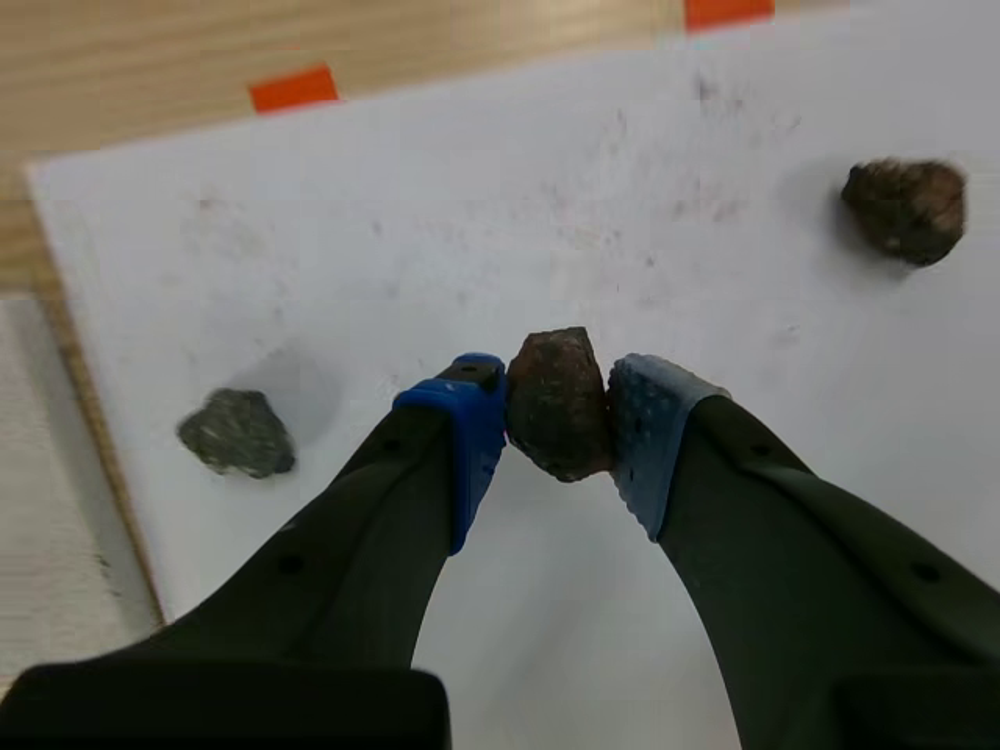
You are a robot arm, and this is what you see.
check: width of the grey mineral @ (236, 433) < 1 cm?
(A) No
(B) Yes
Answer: A
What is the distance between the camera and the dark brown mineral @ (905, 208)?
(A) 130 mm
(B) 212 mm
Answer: A
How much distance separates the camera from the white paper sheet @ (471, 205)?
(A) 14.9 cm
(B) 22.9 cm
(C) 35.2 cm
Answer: A
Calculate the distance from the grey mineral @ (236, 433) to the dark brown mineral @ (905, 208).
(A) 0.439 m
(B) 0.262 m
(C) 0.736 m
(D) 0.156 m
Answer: D
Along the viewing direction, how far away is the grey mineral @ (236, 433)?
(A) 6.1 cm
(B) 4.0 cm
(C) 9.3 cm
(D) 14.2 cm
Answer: D
